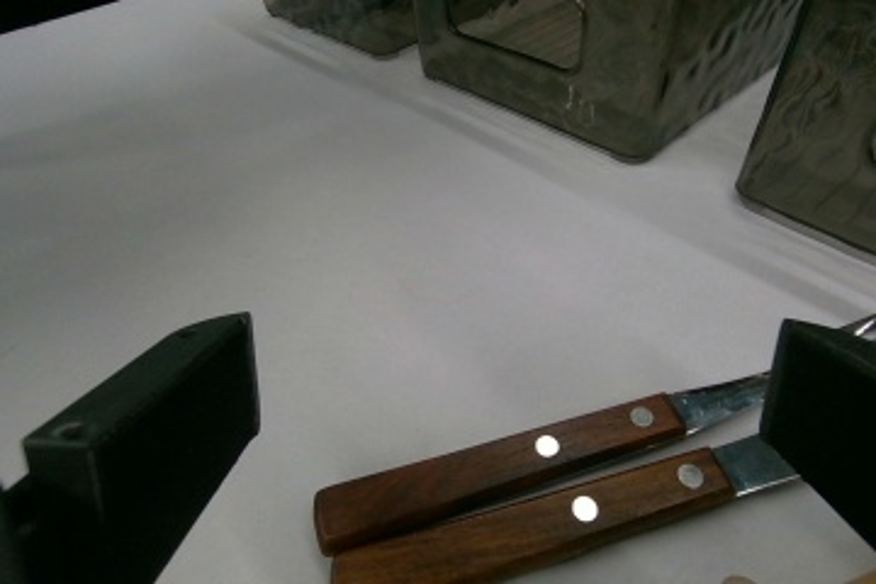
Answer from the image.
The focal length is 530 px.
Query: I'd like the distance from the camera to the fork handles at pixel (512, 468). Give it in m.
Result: About 0.133 m from the camera.
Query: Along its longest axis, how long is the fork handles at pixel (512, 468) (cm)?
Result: Somewhere around 9.5 cm.
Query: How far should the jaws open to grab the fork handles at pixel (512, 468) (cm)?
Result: About 1.3 cm across.
